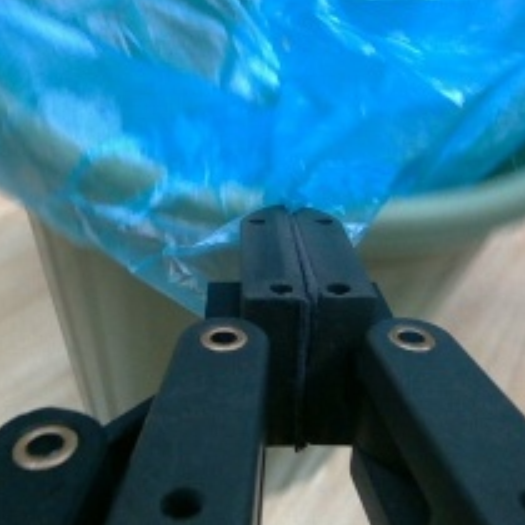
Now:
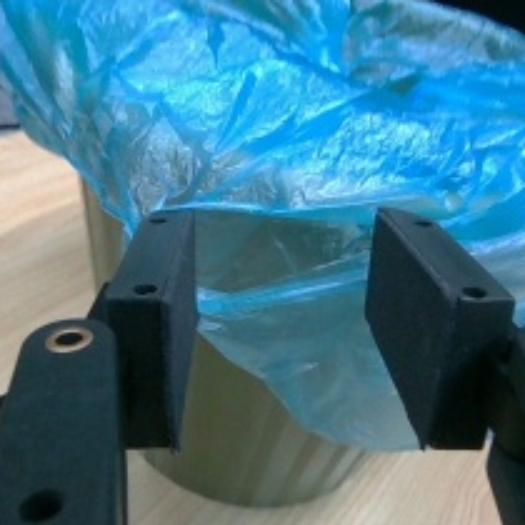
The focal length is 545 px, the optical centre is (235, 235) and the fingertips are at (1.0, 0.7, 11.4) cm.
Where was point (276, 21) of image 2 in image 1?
[216, 13]
